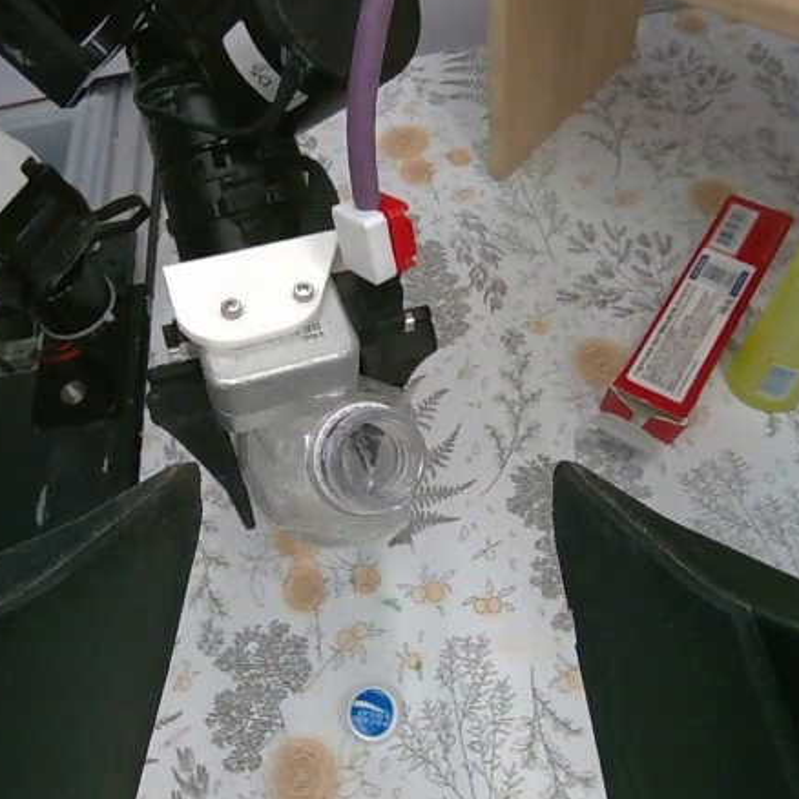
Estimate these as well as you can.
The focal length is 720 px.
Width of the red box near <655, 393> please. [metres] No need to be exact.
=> approx. 0.05 m
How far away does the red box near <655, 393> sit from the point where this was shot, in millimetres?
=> approx. 445 mm
